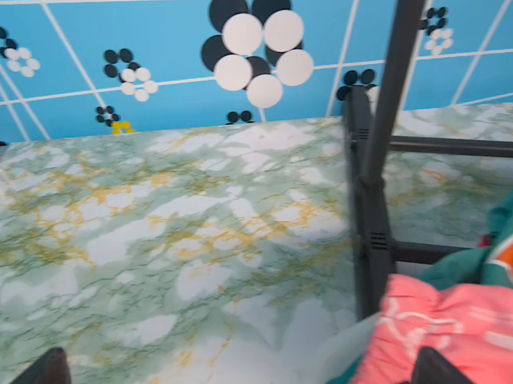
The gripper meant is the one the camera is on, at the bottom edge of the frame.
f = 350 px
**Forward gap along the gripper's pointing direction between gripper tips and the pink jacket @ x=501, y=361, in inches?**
Roughly 1.4 in ahead of the tips.

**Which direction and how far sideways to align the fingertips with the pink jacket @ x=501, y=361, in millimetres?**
115 mm to the right to line up with the pink jacket @ x=501, y=361.

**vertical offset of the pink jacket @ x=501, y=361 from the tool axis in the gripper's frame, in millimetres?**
In gripper coordinates, the vertical correction needed to align with the pink jacket @ x=501, y=361 is 49 mm down.

